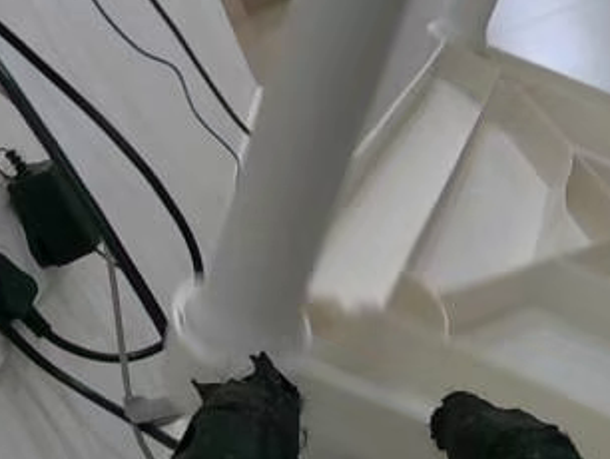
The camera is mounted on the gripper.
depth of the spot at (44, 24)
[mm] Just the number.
629
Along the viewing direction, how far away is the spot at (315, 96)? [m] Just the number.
0.232
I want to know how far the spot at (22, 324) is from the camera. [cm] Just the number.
46.1
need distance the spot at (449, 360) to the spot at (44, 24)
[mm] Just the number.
463
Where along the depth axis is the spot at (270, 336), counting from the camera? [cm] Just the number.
26.5
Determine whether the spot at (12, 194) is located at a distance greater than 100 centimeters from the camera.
No
